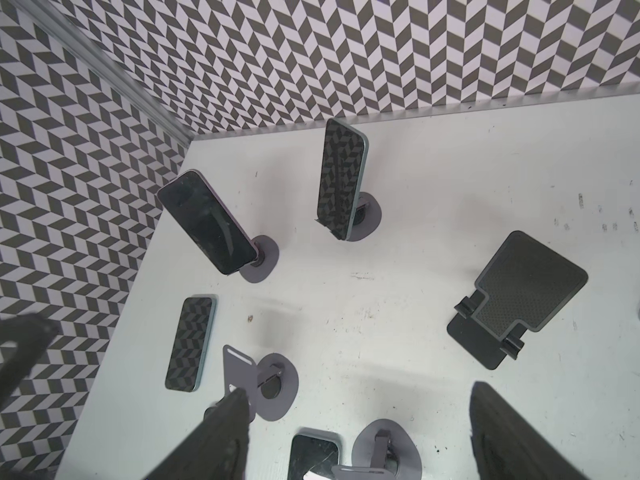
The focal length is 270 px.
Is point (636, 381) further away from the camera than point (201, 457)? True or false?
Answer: true
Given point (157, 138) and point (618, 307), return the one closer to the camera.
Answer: point (618, 307)
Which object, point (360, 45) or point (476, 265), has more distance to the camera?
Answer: point (360, 45)
